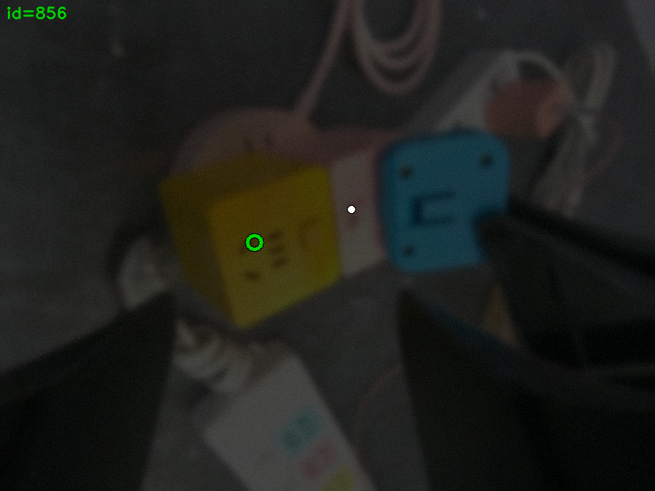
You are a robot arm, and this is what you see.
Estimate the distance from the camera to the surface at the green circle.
Depth: 0.182 m.
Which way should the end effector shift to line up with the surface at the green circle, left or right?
Left, as far as I can tell.
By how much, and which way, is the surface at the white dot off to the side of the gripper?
Estimate: 0.031 m to the right.
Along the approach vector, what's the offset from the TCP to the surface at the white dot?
0.063 m more.
